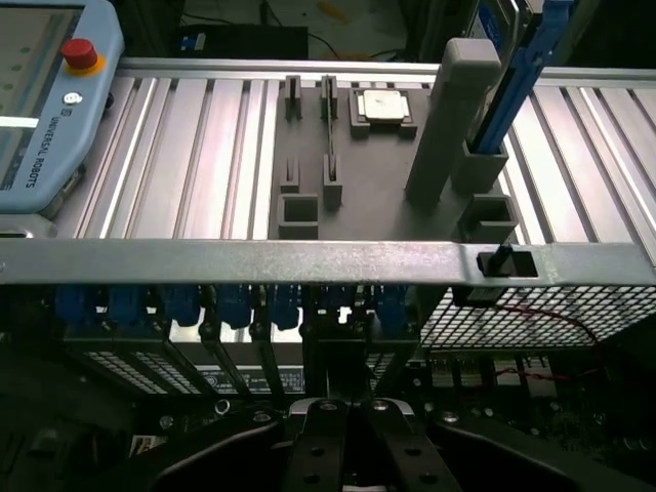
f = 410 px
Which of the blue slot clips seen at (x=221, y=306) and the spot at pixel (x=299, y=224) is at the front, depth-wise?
blue slot clips seen at (x=221, y=306)
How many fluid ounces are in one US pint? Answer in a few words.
16 US fluid ounces
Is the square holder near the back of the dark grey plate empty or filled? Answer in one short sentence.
It is filled with a pale square piece.
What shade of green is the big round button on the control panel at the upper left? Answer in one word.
Red, not green.
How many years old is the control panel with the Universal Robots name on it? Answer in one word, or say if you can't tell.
Unknown
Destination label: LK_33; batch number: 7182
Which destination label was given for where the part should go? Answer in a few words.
LK_33
